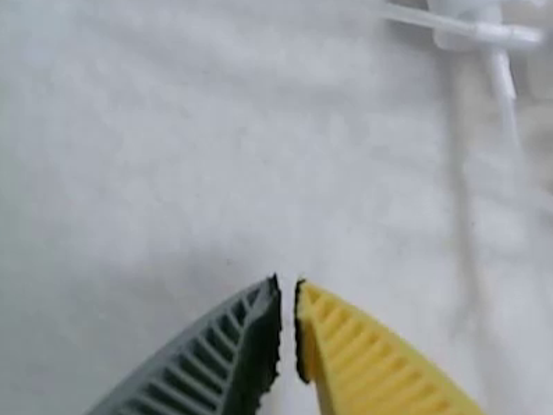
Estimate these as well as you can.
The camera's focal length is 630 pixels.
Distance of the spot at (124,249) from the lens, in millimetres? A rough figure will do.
160 millimeters

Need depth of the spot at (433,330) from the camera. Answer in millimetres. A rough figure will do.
160 millimeters

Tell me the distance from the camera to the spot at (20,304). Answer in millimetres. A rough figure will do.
159 millimeters

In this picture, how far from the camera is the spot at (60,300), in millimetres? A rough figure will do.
159 millimeters

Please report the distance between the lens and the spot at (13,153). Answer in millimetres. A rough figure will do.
162 millimeters

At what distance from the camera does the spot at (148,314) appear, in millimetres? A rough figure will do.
159 millimeters

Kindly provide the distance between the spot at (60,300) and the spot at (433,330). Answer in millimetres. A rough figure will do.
93 millimeters

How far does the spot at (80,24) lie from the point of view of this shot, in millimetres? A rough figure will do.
165 millimeters

